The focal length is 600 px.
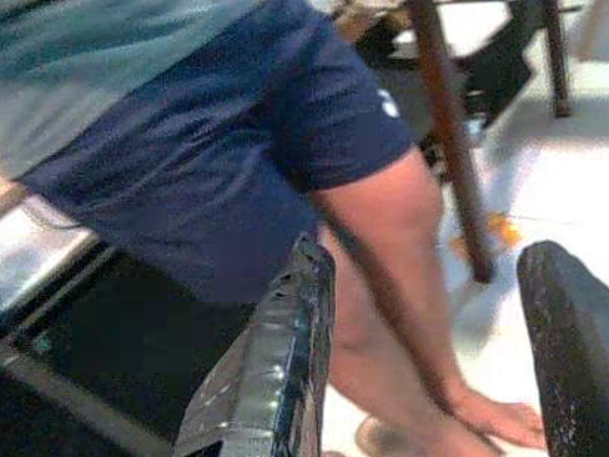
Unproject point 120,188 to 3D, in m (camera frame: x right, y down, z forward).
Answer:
(-0.149, -0.033, 0.504)

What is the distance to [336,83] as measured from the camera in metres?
0.61

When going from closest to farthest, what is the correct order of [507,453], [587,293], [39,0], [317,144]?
[587,293]
[39,0]
[317,144]
[507,453]

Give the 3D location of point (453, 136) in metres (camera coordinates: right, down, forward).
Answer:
(0.234, -0.145, 0.930)

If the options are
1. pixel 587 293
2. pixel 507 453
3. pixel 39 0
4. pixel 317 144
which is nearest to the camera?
pixel 587 293

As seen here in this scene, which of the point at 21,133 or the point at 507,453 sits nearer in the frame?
the point at 21,133

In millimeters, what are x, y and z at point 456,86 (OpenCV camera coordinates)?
(230, -217, 893)

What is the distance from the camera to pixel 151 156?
19.43 inches

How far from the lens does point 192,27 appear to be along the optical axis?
0.50 meters

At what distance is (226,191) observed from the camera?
52.4 cm

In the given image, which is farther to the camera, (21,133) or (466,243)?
(466,243)

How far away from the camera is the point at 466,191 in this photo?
1.00 metres

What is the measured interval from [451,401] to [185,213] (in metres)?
0.52

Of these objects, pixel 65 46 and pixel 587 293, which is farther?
pixel 65 46

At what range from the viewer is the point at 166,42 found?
490mm

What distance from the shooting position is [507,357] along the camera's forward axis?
97.5 cm

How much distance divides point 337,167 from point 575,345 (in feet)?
1.88

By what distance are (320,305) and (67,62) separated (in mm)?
439

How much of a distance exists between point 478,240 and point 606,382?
1.03 meters

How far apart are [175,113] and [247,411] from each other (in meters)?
0.46

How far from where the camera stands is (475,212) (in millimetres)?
1025

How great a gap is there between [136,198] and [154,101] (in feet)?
0.27

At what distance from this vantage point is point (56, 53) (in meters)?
0.46
